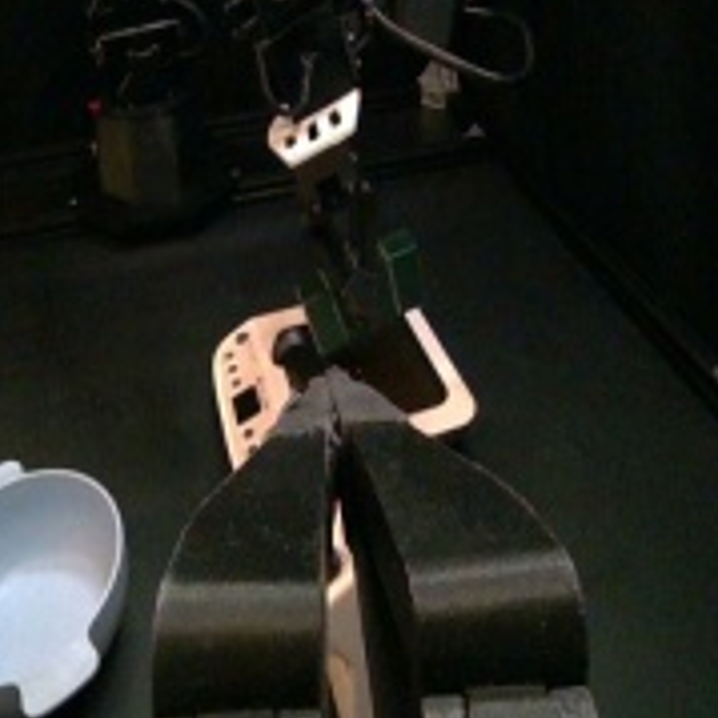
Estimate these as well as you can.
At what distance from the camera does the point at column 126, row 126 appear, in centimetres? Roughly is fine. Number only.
64

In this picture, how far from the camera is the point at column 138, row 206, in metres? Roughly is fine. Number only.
0.68

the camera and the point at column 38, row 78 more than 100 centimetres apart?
Nope

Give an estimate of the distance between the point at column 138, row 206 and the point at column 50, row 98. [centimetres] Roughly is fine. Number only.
26

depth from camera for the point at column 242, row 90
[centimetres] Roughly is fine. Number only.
87

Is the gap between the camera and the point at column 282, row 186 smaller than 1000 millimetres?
Yep

